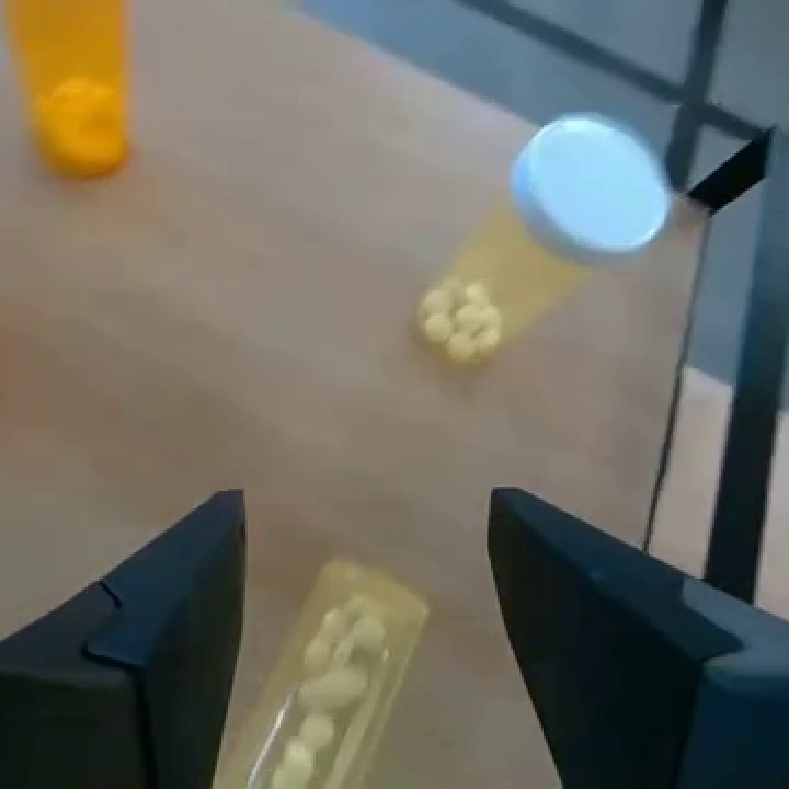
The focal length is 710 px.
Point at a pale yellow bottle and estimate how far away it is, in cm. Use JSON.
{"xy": [332, 669], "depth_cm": 14.5}
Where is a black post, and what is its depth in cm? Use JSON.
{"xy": [759, 373], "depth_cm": 15.0}
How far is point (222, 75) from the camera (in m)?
0.186
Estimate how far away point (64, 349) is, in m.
0.155
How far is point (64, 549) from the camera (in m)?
0.143
